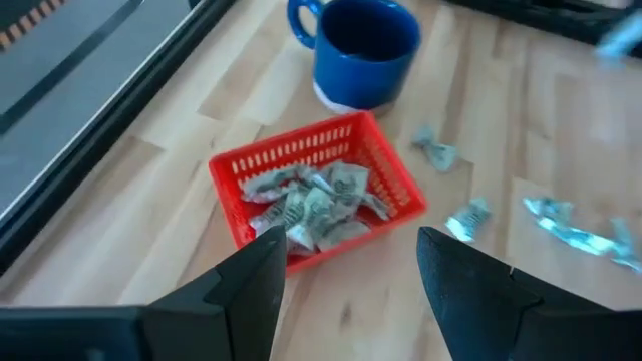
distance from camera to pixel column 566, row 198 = 13.6 in
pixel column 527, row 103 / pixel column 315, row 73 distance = 10.6 in
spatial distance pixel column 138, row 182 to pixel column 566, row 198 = 17.4 in
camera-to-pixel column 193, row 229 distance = 11.7 in
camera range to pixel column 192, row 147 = 13.2 in
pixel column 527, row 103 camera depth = 16.0 in
